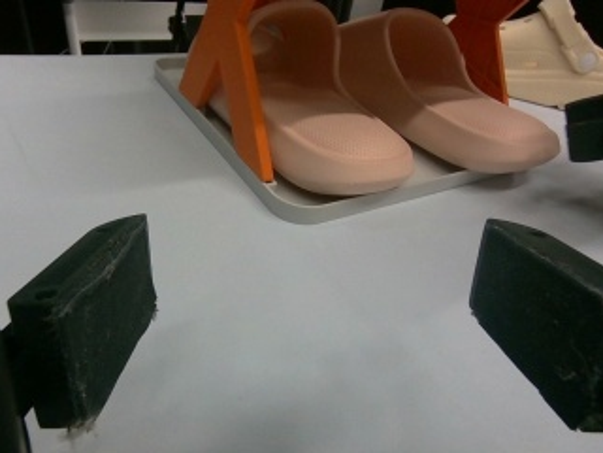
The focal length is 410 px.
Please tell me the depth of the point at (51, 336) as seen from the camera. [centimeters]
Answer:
6.1 centimeters.
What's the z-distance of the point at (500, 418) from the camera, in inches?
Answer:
Around 6.2 inches.
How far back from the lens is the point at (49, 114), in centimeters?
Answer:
Looks like 28.3 centimeters.
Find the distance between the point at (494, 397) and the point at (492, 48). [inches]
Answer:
I'd say 11.6 inches.
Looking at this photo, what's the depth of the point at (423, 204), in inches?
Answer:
Around 10.6 inches.
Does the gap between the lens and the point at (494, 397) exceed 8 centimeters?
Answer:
yes
